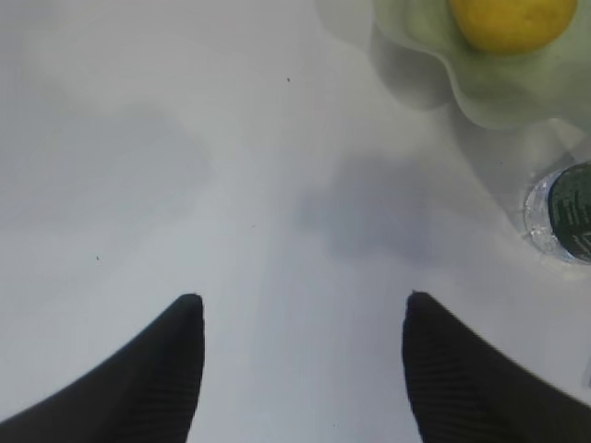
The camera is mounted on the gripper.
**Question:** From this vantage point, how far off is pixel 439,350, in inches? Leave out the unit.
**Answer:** 3.7

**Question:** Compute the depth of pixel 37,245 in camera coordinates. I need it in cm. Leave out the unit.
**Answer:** 24.7

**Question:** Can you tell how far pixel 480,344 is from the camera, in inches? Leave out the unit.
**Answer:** 3.6

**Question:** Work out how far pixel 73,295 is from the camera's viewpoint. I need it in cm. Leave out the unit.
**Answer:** 24.5

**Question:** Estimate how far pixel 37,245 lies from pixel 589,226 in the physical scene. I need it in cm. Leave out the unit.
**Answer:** 28.2

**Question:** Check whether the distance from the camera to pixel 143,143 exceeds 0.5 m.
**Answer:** No

